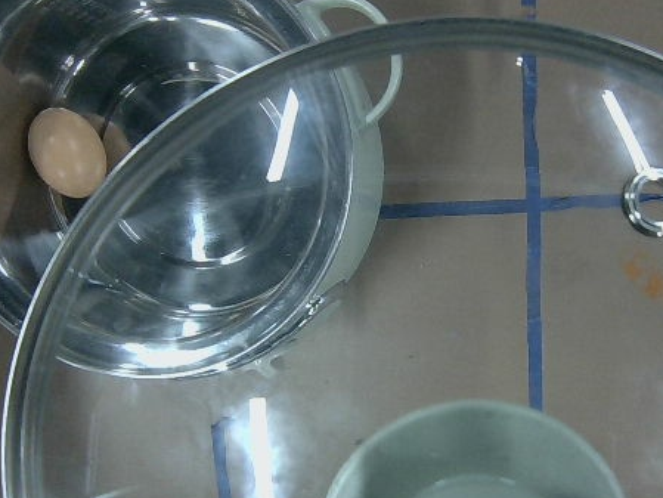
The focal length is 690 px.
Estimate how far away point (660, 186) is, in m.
0.472
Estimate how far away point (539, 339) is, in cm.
50.6
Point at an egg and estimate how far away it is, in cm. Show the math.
Pixel: (64, 145)
Edges: (42, 177), (92, 127)
Size in the image = √((92 - 42)² + (177 - 127)²) = 71 px
Actual size ≈ 4.3 cm
Distance = focal length × actual size / size in the image = 690 × 4.3 / 71 = 41.8 cm
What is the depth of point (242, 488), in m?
0.536
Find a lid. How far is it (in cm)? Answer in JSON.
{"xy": [603, 251], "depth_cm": 49.3}
